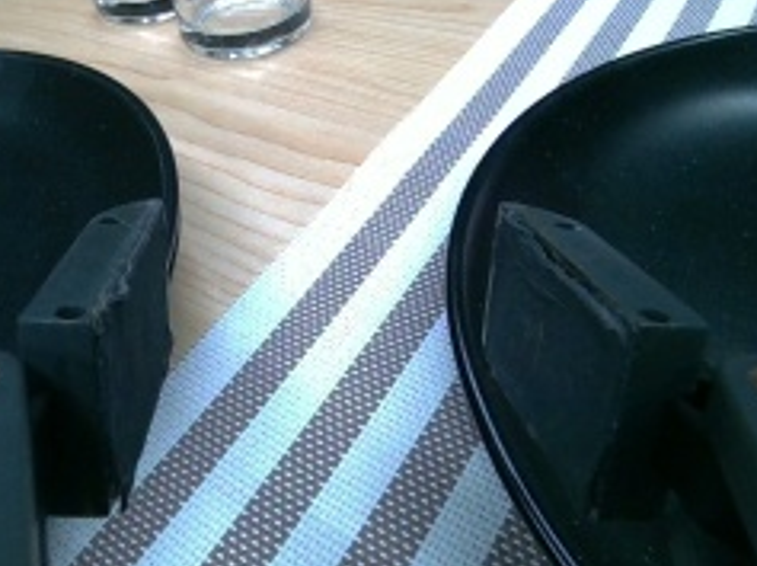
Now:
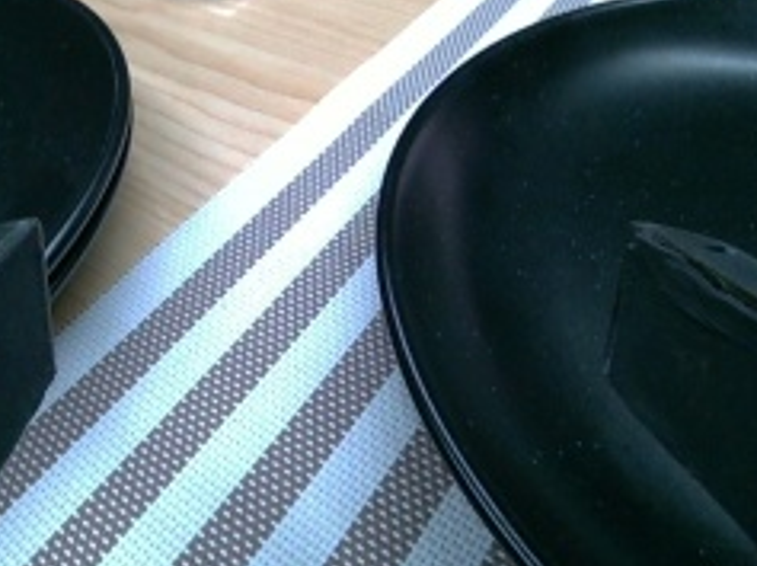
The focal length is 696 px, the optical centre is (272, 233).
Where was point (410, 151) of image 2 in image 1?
[472, 221]
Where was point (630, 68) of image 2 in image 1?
[683, 114]
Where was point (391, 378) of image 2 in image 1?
[472, 462]
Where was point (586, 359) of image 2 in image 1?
hidden
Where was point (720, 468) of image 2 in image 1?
on the gripper
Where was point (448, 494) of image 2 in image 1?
out of view
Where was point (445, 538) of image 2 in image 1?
out of view
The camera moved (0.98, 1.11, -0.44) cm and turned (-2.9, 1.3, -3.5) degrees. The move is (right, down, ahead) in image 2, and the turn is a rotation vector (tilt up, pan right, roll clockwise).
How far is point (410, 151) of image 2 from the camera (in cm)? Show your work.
In image 1: (472, 221)
Lens distortion: small
Corrected for the turn = (472, 221) rotated by (2.9, -1.3, 3.5) degrees = (457, 198)
Parallax in x = 457 - 410 = 47 px
Pixels from centre = 457 - 272 = 185 px
Depth = (focal length * move right - pixels from centre * move ahead) / parallax = (696 * 0.98 - 185 * (-0.44)) / 47 = (682.08 - (-81.4)) / 47 = 763.48 / 47 = 16.2 cm
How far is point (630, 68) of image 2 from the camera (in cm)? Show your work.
In image 1: (683, 114)
Lens distortion: small
Corrected for the turn = (683, 114) rotated by (2.9, -1.3, 3.5) degrees = (673, 104)
Parallax in x = 673 - 630 = 43 px
Pixels from centre = 673 - 272 = 401 px
Depth = (focal length * move right - pixels from centre * move ahead) / parallax = (696 * 0.98 - 401 * (-0.44)) / 43 = (682.08 - (-176.44)) / 43 = 858.52 / 43 = 20.0 cm
